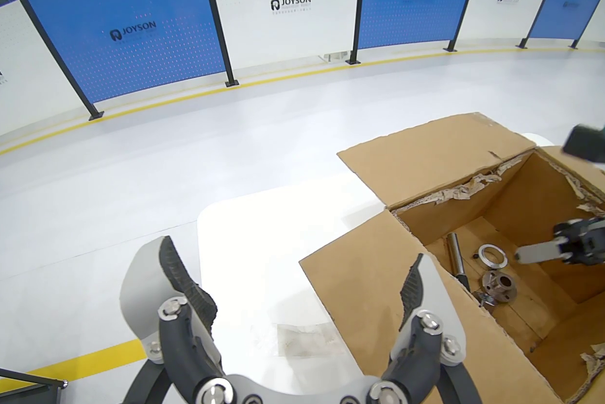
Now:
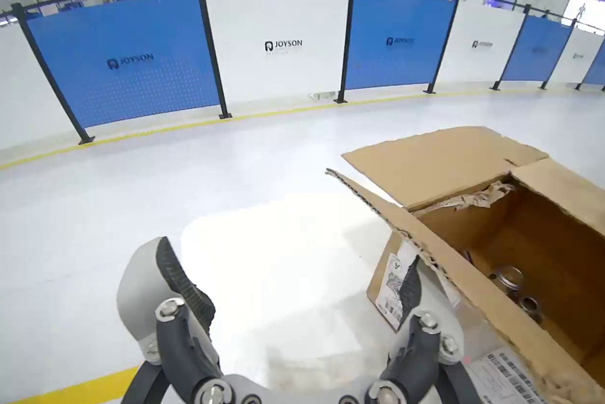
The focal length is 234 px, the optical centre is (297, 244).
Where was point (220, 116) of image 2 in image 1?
[227, 84]
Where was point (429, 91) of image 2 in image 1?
[450, 48]
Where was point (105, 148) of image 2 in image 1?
[114, 123]
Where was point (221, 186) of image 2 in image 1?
[231, 160]
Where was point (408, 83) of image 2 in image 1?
[427, 40]
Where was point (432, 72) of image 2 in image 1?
[454, 28]
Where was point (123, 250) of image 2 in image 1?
[142, 226]
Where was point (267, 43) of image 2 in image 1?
[273, 1]
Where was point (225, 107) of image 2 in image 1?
[231, 74]
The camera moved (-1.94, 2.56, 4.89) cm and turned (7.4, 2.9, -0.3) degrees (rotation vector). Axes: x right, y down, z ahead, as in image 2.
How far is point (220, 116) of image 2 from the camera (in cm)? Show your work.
Match in image 1: (227, 84)
Lens distortion: small
Without the rotation = (227, 84) rotated by (-7.4, -2.9, 0.3) degrees = (220, 123)
Parallax in y = 123 − 116 = 7 px, too small to triangulate
Estimated depth ≈ 247.5 cm
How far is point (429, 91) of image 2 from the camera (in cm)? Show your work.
Match in image 1: (450, 48)
Lens distortion: too large to triangulate
Estimated depth ≈ 309.6 cm
